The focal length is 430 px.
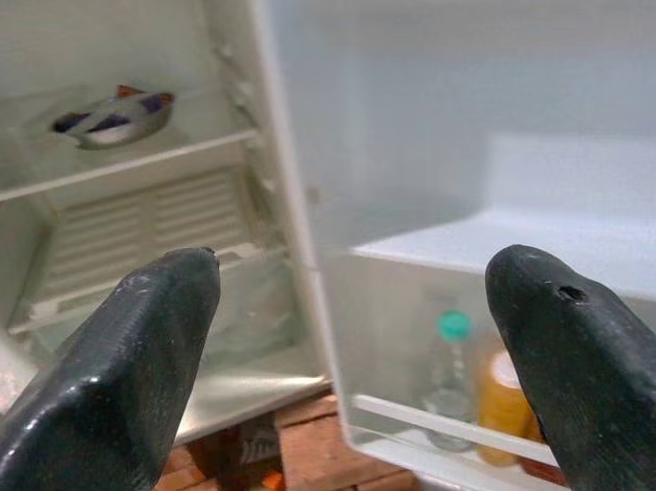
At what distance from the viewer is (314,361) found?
693mm

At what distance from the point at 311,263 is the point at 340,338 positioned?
0.11m

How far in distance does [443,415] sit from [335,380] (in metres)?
0.14

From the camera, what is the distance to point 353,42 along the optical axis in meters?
0.29

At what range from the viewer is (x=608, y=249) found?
1.022 feet

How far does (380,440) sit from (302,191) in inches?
14.87

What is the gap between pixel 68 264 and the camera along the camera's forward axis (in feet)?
2.06

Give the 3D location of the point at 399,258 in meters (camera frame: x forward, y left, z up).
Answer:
(0.345, -0.058, -0.010)

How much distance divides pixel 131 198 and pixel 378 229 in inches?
21.55

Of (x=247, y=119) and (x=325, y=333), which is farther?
(x=247, y=119)

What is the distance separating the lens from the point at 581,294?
0.237 ft

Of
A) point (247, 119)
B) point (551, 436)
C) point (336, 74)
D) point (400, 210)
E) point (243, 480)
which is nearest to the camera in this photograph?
point (551, 436)

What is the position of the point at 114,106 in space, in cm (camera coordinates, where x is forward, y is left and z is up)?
(57.2, 28.7, 18.8)

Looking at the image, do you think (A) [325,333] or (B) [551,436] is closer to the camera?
(B) [551,436]

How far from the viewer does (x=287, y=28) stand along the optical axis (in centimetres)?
25.3

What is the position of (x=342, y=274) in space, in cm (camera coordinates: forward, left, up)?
(38.0, -1.3, -2.6)

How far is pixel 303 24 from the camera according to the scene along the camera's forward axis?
0.26m

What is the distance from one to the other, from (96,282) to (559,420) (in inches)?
24.55

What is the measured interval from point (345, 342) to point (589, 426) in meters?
0.38

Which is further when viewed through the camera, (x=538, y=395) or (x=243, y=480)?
(x=243, y=480)

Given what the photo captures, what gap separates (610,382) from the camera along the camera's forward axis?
6.1 cm

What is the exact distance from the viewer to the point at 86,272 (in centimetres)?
60.5

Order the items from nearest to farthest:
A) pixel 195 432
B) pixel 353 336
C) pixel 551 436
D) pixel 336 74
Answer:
pixel 551 436, pixel 336 74, pixel 353 336, pixel 195 432
